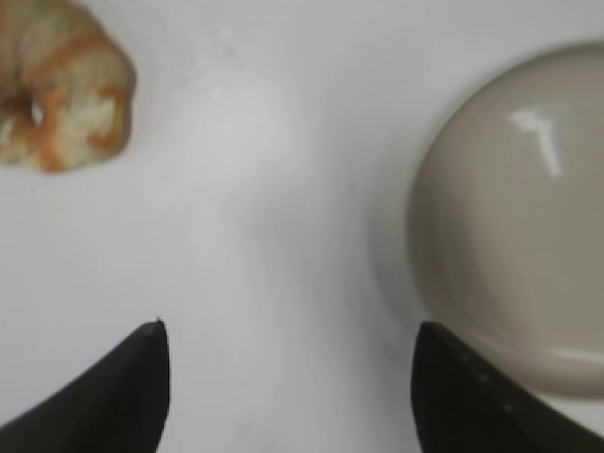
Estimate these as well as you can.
<question>Operator check: the twisted bread roll at (26, 53) left or right of TCP?</question>
<answer>left</answer>
<question>Measure how far the twisted bread roll at (26, 53) sits above or below the gripper's centerline in the wrist view. [centimeters]</question>
<answer>6.3cm up</answer>
<question>How far off is the twisted bread roll at (26, 53) from whoever took this picture, in centimeters?</question>
<answer>approximately 26.5cm</answer>
